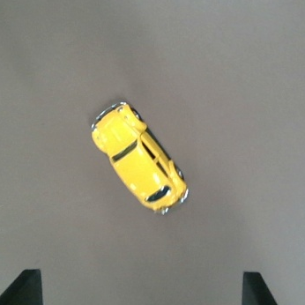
[request] How much do I need to move up or down, in my own frame, to center the gripper on the car at pixel (140, 159) (cm)?
[reply] Up by 4.0 cm.
[request] How far left or right should I steer the arm to line up with the car at pixel (140, 159) (cm)?
[reply] Left by 1.2 cm.
[request] How far ahead of the fingertips, along the gripper's axis, is the car at pixel (140, 159) (cm)?
[reply] Approximately 14.0 cm.
